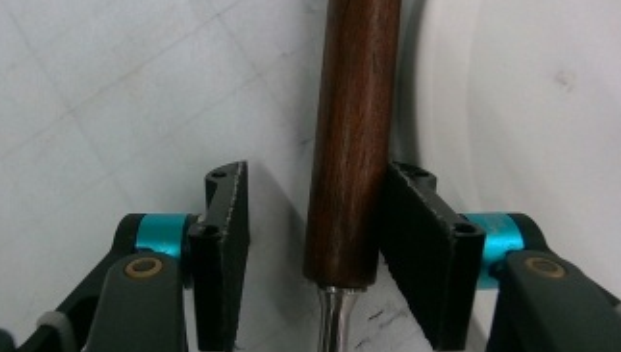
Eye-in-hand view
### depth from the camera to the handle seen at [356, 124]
I'd say 9.2 cm.

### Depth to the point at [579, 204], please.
Somewhere near 9.9 cm.

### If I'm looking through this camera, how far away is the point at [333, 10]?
Approximately 10.0 cm.

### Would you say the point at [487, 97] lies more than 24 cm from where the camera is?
no

